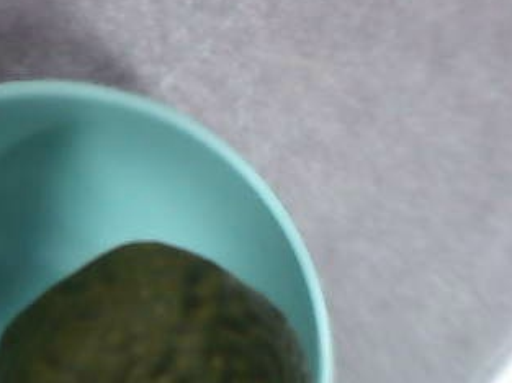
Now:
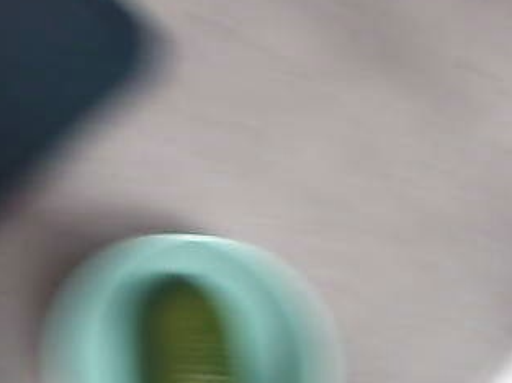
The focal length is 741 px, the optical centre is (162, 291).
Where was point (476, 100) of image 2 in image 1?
out of view
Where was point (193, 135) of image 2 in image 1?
out of view
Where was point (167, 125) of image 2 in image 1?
out of view
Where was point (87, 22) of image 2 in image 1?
out of view
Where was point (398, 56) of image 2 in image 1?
out of view
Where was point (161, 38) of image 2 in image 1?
out of view
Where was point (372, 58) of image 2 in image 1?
out of view
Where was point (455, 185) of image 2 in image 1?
out of view
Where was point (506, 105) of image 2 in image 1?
out of view
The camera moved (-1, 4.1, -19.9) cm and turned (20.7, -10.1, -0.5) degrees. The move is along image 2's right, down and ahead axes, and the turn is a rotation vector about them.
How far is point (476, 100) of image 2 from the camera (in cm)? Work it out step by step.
In image 1: out of view, so can't triangulate
Depth ~ 45.7 cm
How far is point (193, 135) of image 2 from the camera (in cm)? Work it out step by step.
In image 1: out of view, so can't triangulate
Depth ~ 42.8 cm
